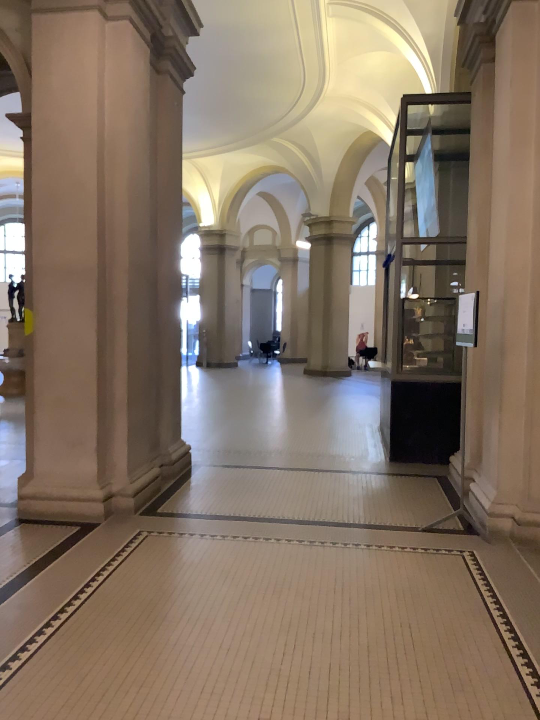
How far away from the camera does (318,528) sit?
14.9 feet

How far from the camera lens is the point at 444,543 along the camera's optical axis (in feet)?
14.2

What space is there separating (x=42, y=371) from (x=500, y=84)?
413cm

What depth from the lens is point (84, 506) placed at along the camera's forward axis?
472cm

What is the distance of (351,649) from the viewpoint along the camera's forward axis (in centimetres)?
289

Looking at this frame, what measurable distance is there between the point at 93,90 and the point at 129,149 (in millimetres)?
503

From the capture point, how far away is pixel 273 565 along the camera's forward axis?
3.88 metres

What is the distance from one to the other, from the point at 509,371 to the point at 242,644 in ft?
8.98

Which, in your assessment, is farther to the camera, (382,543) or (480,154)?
(480,154)

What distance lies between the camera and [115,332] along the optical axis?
4.91 meters

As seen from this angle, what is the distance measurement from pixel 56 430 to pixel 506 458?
347 centimetres

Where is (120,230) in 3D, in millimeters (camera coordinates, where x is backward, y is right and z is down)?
(-4875, -1194, -980)

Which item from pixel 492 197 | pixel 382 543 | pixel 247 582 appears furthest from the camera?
pixel 492 197

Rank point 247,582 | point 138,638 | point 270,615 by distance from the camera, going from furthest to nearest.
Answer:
point 247,582, point 270,615, point 138,638

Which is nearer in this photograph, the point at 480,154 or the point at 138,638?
the point at 138,638

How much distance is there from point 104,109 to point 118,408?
2.38m

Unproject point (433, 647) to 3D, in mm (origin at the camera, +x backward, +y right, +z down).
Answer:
(-2924, 795, 1427)

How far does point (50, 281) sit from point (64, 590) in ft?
7.78

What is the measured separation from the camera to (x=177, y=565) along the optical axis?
3.86 metres

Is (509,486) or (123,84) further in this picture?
(123,84)

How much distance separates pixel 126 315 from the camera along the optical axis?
495cm

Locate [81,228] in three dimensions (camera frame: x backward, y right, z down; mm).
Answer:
(-4805, -1490, -989)

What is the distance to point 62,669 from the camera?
267 cm
